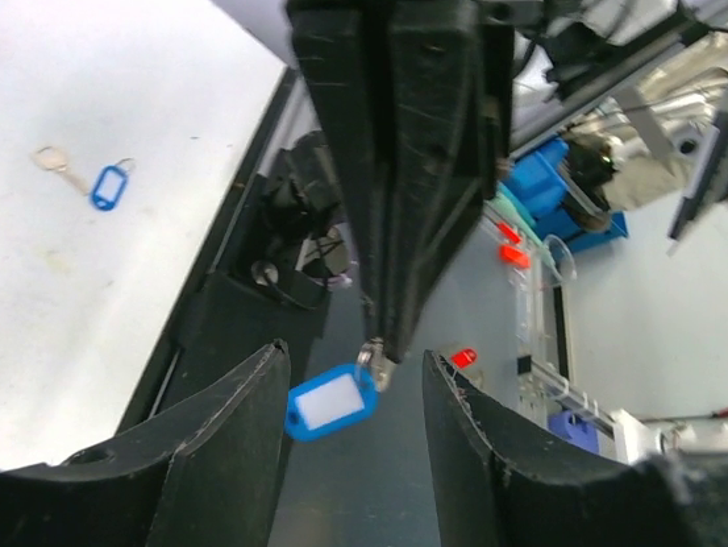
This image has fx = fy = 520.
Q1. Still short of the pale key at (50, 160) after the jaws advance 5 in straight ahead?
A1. Yep

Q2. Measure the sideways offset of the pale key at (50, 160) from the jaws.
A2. 27.4 cm left

